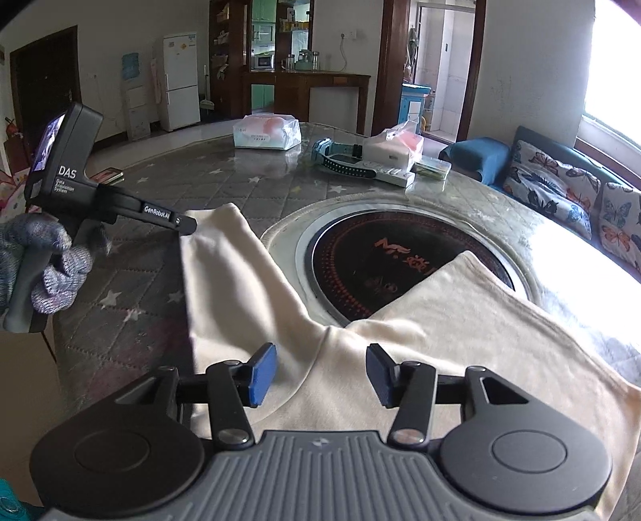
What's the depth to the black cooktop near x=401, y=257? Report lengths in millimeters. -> 315
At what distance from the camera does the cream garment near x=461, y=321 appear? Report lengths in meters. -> 0.242
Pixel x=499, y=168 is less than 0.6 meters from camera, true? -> No.
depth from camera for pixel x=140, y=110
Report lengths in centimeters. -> 314.2
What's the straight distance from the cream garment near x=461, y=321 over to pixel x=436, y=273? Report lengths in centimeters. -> 5.9
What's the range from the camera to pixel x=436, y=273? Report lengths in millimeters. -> 280
